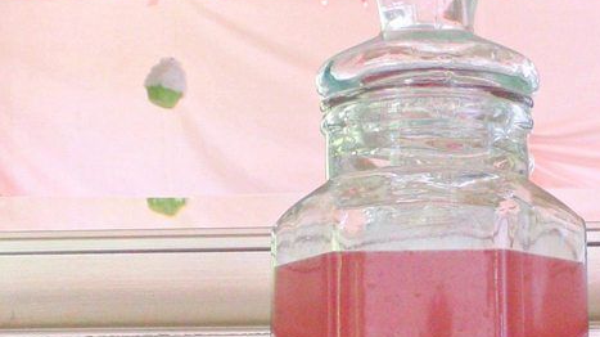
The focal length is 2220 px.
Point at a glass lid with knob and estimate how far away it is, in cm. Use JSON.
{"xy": [427, 35], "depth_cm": 140.5}
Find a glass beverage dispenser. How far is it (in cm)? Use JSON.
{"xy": [432, 293], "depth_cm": 130.8}
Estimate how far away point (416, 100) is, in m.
1.38
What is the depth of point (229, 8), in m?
1.70
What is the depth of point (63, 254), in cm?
159.9
